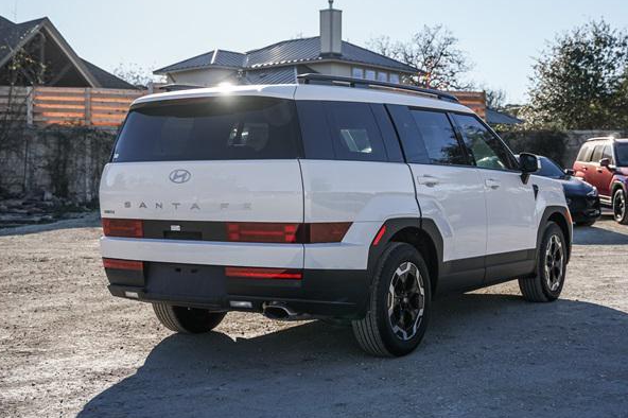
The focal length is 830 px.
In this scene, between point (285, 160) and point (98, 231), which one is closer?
point (285, 160)

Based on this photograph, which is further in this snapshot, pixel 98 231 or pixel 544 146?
pixel 544 146

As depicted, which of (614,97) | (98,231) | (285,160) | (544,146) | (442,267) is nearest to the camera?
(285,160)

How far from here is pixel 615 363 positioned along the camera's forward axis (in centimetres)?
587

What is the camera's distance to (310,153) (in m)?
5.47

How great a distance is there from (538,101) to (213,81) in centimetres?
1811

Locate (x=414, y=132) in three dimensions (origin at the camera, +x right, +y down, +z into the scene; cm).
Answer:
(80, -61, 662)

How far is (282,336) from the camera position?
6975mm

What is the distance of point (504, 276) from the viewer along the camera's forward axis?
759cm

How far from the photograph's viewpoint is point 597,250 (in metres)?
13.2

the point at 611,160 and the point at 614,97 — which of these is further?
the point at 614,97

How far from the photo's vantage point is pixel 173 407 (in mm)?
4947

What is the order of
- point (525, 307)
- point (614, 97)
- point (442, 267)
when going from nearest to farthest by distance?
point (442, 267) < point (525, 307) < point (614, 97)

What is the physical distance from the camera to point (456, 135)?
7.21 meters

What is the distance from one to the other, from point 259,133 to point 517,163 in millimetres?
3308

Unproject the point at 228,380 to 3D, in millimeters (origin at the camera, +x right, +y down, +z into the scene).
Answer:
(-572, 1147, 5576)

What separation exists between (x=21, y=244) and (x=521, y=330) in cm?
989

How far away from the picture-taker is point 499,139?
25.8ft

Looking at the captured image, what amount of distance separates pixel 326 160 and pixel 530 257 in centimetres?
327

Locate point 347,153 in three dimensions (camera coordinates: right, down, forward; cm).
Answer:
(23, -38, 576)

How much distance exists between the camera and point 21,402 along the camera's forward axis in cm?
506

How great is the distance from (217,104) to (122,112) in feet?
70.2

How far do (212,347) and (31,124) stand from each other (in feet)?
66.8
